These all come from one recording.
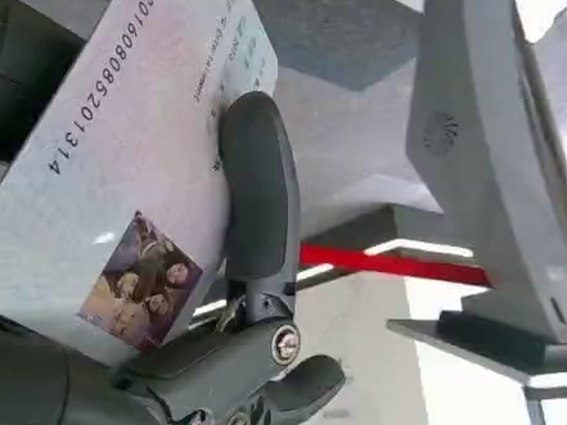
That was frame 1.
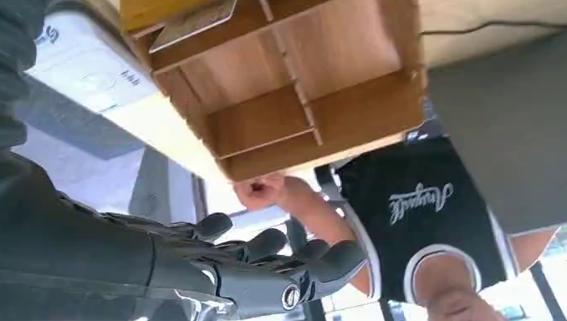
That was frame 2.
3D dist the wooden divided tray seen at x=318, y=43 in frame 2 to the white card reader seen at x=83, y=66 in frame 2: 0.21 metres
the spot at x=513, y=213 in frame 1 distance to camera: 1.13 metres
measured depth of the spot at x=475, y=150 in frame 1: 1.19 metres
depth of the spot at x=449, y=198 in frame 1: 1.23 metres
